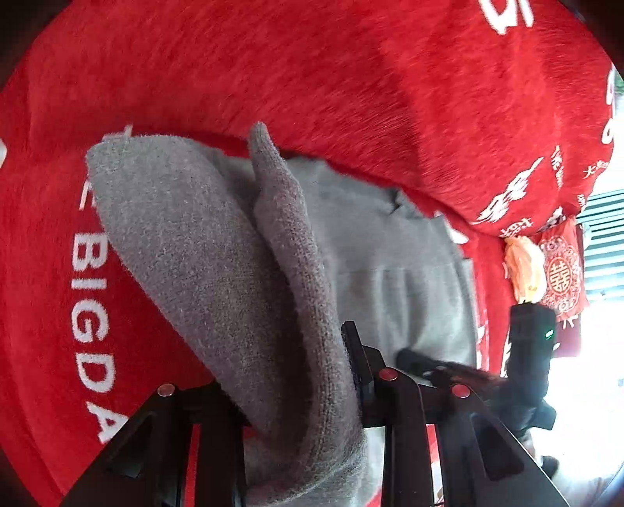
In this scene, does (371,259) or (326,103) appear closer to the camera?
(326,103)

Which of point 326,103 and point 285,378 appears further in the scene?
point 326,103

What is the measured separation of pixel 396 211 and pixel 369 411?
0.206 meters

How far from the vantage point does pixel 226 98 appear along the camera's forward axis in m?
0.110

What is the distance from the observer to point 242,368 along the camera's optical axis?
8.1cm

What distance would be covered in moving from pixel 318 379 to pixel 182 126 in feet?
0.545

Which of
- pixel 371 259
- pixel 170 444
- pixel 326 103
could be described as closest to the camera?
pixel 170 444

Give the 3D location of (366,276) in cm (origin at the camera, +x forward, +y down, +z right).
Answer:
(18.5, 0.9, 4.1)

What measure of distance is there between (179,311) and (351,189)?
0.182 metres

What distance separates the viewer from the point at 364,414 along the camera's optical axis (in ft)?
0.247

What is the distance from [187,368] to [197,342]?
0.059m

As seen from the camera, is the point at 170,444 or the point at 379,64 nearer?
the point at 170,444

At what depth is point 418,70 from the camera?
3.57 inches

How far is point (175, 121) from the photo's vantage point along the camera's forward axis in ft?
0.388

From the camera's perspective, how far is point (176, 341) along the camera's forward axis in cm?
12.1

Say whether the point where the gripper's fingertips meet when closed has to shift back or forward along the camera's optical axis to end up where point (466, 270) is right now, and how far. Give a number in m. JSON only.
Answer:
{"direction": "forward", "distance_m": 0.173}

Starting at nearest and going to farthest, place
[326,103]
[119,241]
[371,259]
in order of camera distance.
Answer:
1. [119,241]
2. [326,103]
3. [371,259]

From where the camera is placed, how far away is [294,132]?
0.496ft

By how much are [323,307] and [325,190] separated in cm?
14.1

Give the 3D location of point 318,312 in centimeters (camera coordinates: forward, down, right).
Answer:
(8.1, 1.6, 0.2)

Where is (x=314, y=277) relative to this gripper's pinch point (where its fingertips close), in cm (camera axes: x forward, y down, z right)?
(-4.6, -3.1, 0.1)

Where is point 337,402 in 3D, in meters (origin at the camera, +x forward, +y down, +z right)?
(0.071, 0.045, 0.008)

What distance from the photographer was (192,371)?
4.78 inches

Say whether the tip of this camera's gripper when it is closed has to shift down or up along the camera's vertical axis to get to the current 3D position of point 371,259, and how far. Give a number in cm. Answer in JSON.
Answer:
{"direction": "up", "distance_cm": 4.0}

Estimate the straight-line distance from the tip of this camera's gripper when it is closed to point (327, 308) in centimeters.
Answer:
5.3

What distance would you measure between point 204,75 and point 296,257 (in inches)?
4.30

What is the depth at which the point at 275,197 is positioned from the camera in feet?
0.307
